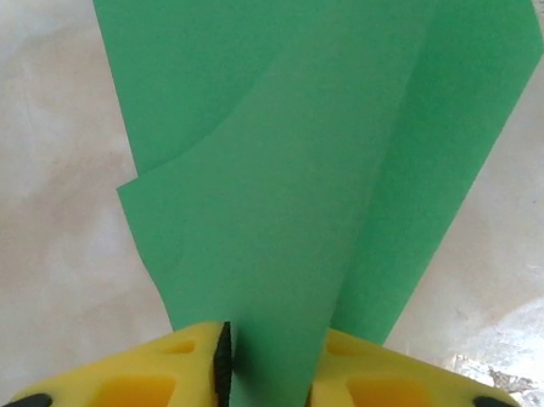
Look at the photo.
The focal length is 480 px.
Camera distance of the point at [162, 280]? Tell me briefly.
Measured from the camera, the point at [162, 280] is 112 millimeters away.

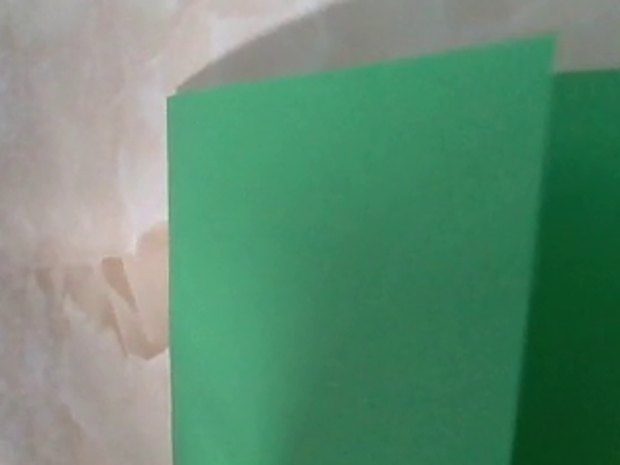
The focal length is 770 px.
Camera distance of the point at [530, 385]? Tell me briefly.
Measured from the camera, the point at [530, 385] is 87 millimeters away.

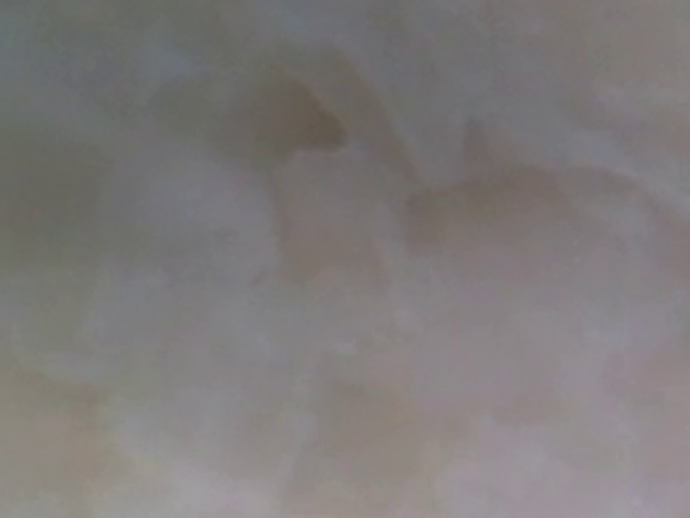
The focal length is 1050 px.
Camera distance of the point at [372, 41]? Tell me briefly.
Measured from the camera, the point at [372, 41] is 143 millimeters away.

